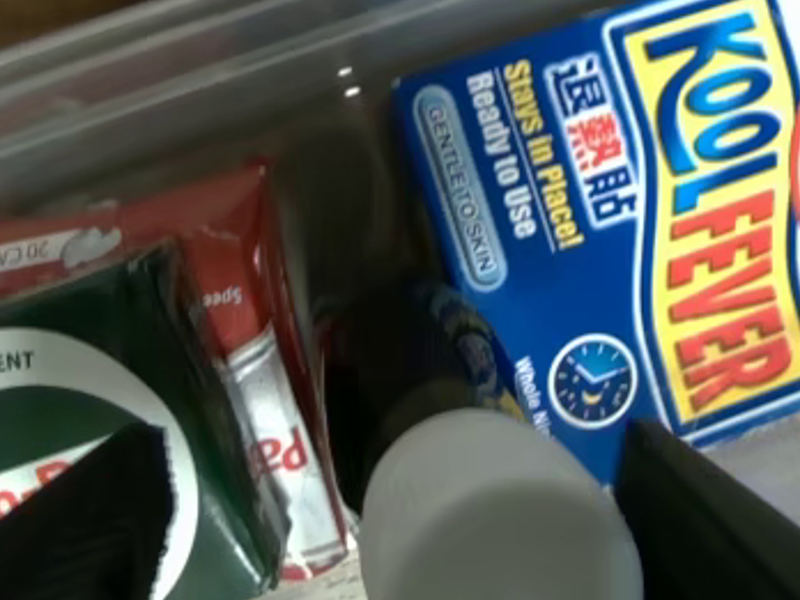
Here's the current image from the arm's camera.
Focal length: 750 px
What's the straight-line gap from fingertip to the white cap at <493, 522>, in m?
That's about 0.029 metres.
